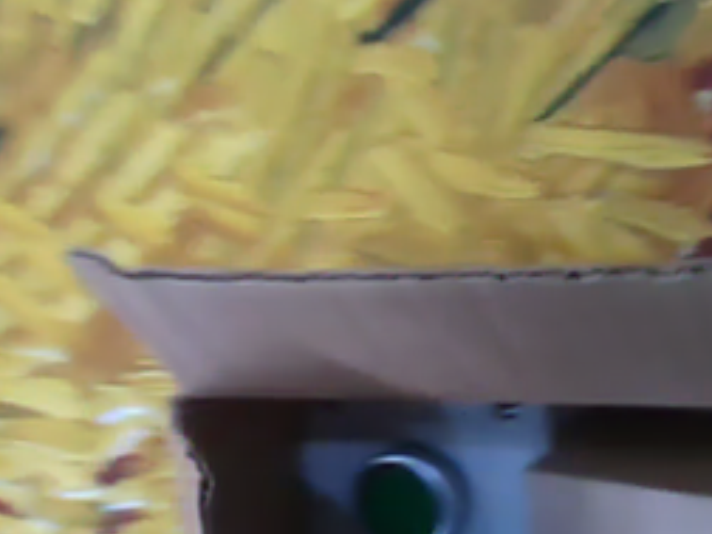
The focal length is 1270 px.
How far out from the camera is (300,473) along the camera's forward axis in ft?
1.162

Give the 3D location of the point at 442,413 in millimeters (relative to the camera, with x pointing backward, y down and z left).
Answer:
(-335, 39, -23)

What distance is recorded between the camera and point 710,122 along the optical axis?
1.245 feet

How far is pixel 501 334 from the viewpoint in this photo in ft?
0.766

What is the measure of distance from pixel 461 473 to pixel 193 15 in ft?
0.648

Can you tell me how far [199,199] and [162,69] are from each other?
4.8 centimetres

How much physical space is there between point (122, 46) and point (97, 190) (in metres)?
0.054

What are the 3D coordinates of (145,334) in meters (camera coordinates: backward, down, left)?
(-0.273, 0.015, 0.046)

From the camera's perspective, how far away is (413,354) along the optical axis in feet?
0.815

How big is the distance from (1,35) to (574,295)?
325 mm

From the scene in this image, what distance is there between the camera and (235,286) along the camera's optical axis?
0.240m

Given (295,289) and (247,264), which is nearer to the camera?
(295,289)

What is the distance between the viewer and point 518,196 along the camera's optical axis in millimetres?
404

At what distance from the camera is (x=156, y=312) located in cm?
26.0

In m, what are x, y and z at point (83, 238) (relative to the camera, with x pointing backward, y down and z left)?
(-0.473, -0.011, 0.102)

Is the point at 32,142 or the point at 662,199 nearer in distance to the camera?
the point at 662,199

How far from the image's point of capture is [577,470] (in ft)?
1.011

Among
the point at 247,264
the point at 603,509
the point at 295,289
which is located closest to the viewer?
the point at 295,289

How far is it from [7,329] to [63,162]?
0.072 meters

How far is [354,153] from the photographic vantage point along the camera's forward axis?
1.394 feet

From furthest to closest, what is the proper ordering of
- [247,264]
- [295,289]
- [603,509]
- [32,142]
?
[32,142]
[247,264]
[603,509]
[295,289]

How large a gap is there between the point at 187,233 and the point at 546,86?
0.138 meters

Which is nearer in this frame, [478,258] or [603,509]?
[603,509]
